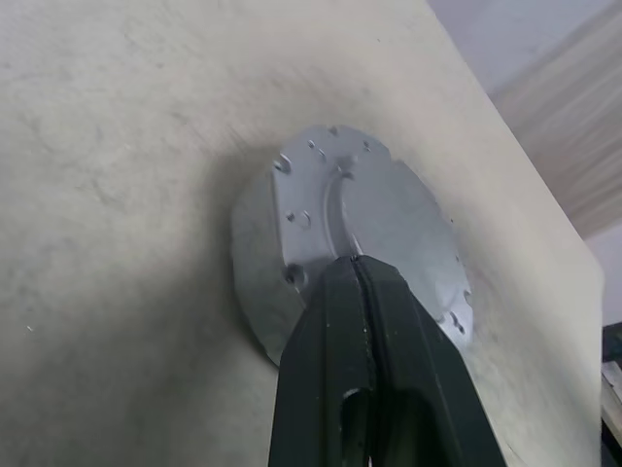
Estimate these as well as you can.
**Question:** Can you measure the spot at pixel (76,185) to the grey lid at (364,229) in cm? No need to be exact.
**Answer:** 8

**Question:** Can you measure the spot at pixel (402,279) to the spot at pixel (258,30) in cm? No need to be exact.
**Answer:** 19

**Question:** How far does the grey lid at (364,229) lie from the point of view of this shot in cm? No need to be exact.
**Answer:** 12

